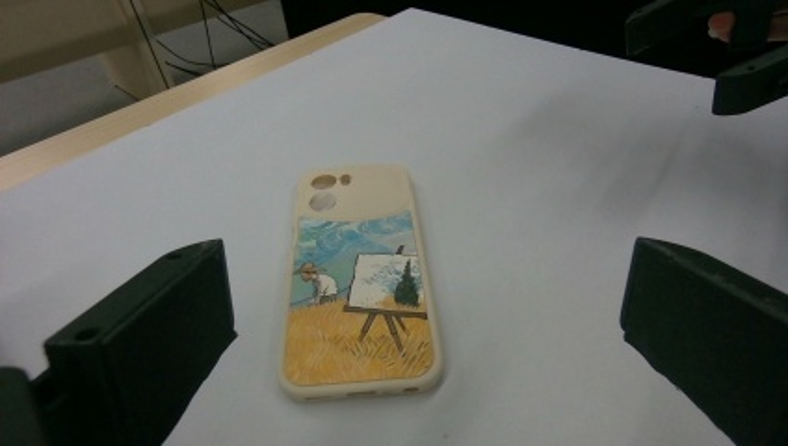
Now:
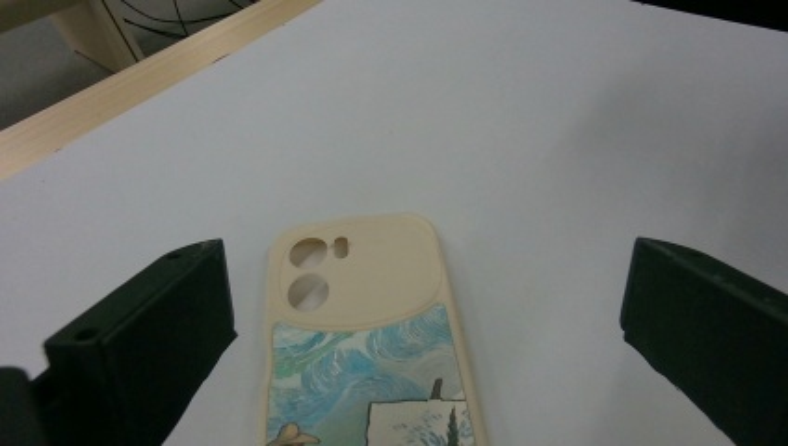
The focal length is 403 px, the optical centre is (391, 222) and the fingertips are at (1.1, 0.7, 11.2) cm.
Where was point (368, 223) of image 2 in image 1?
[364, 168]
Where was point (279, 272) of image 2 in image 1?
[304, 190]
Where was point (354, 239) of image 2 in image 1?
[355, 176]
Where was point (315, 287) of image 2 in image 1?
[327, 198]
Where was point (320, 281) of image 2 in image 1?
[331, 196]
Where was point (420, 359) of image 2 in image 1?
[391, 236]
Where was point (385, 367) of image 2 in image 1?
[369, 238]
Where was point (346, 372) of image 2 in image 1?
[344, 240]
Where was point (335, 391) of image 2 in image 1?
[337, 248]
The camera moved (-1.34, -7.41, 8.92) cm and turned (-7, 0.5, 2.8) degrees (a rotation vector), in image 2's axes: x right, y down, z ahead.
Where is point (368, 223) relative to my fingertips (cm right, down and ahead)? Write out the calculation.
Same point in image 1: (364, 168)
Lens distortion: small
Without the rotation = (364, 168) rotated by (7, -0.5, -2.8) degrees = (356, 118)
Parallax in y = 118 - 223 = -105 px
Pixels from centre = 118 - 222 = -104 px
Depth = (focal length * move down - pixels from centre * move ahead) / parallax = (403 * (-7.41) - (-104) * 8.92) / (-105) = (-2986.23 - (-927.68)) / (-105) = -2058.55 / (-105) = 19.6 cm
Right of the camera = (x - centre x) * depth / focal length = (368 - 391) * 19.6 / 403 = -1.1 cm
Down from the camera = (y - centre y) * depth / focal length = (223 - 222) * 19.6 / 403 = 0.0 cm
Offset = (right, down, depth) - fingertips = (-1.1, 0.0, 19.6) - (1.1, 0.7, 11.2) = (-2.2, -0.7, 8.4) cm
Between the fingers? no
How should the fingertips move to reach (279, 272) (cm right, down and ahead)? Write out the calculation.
Same point in image 1: (304, 190)
Lens distortion: small
Without the rotation = (304, 190) rotated by (7, -0.5, -2.8) degrees = (296, 144)
Parallax in y = 144 - 272 = -128 px
Pixels from centre = 144 - 222 = -78 px
Depth = (focal length * move down - pixels from centre * move ahead) / parallax = (403 * (-7.41) - (-78) * 8.92) / (-128) = (-2986.23 - (-695.76)) / (-128) = -2290.47 / (-128) = 17.9 cm
Right of the camera = (x - centre x) * depth / focal length = (279 - 391) * 17.9 / 403 = -5.0 cm
Down from the camera = (y - centre y) * depth / focal length = (272 - 222) * 17.9 / 403 = 2.2 cm
Offset = (right, down, depth) - fingertips = (-5.0, 2.2, 17.9) - (1.1, 0.7, 11.2) = (-6.1, 1.5, 6.7) cm
Between the fingers? no
